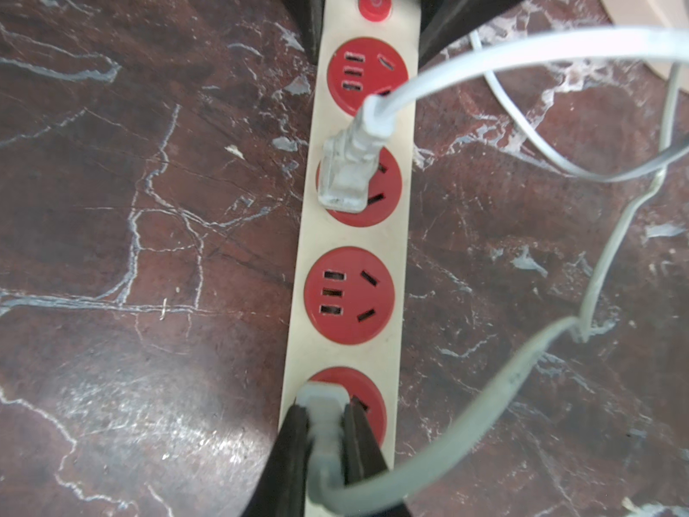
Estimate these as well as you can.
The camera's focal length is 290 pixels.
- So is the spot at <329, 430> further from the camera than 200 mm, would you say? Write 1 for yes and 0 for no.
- 0
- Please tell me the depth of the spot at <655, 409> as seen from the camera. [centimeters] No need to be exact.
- Around 20 cm.
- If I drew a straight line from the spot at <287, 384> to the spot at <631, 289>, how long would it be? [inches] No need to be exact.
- Around 9 in.
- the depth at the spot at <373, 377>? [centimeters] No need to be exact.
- Around 11 cm.
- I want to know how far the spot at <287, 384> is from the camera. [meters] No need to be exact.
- Around 0.11 m.
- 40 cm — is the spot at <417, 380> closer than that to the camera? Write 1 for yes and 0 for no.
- 1
